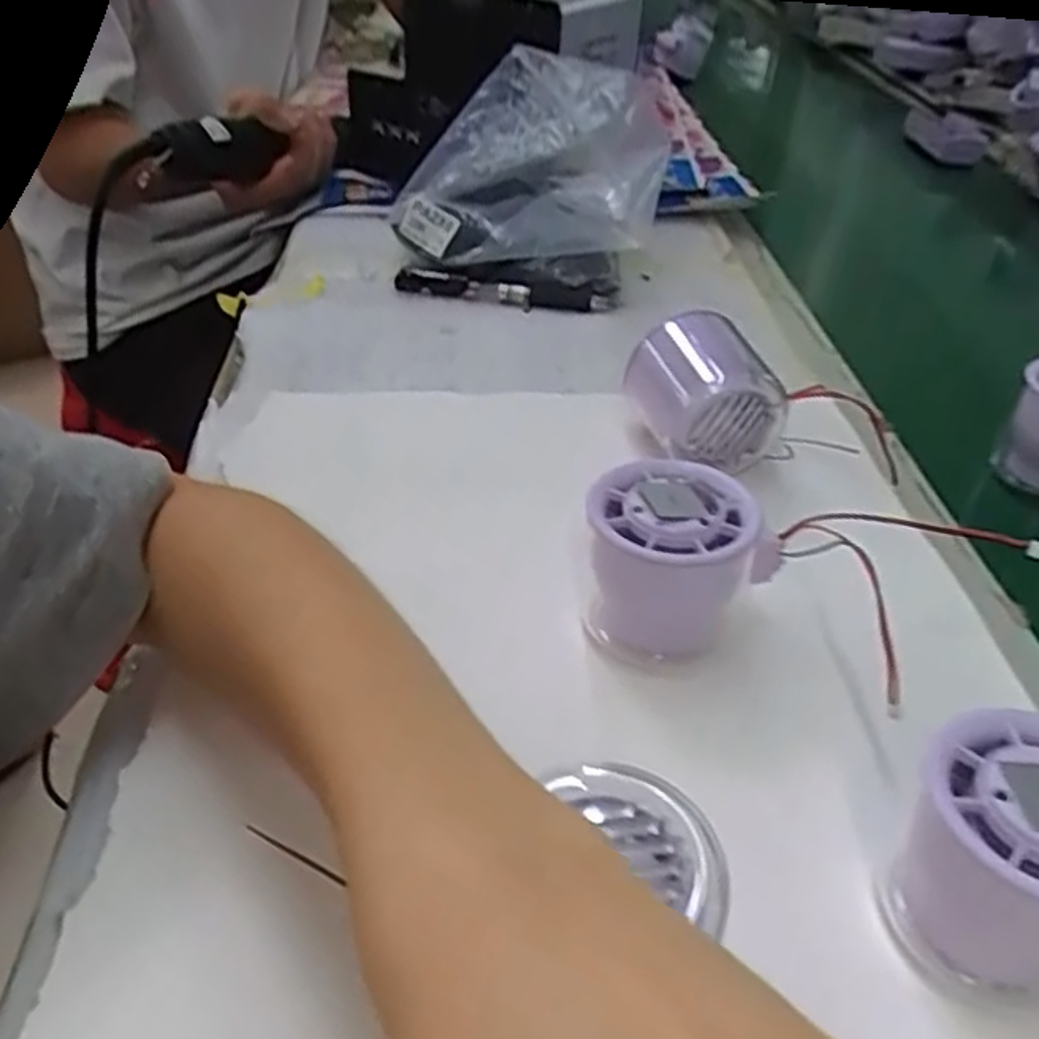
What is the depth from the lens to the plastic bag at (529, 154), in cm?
60.1
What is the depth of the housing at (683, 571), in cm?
32.5
